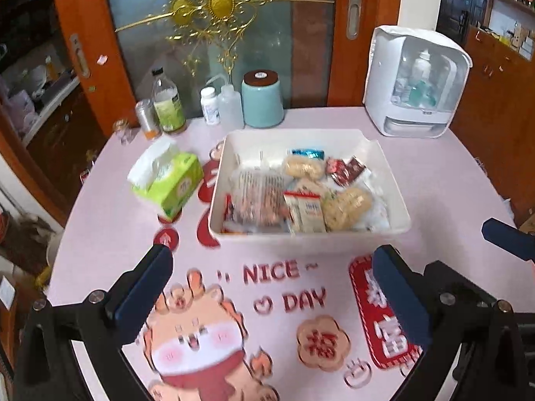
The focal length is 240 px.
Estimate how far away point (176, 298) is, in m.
0.34
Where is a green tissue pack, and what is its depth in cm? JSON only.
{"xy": [177, 179], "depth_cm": 43.6}
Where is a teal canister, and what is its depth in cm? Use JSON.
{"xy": [261, 93], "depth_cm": 55.8}
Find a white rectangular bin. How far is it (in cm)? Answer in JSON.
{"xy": [244, 148], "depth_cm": 51.8}
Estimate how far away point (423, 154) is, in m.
0.56
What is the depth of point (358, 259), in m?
0.39
